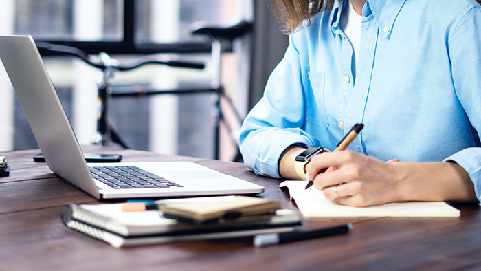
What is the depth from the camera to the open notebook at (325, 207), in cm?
139.3
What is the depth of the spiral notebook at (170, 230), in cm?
126.7
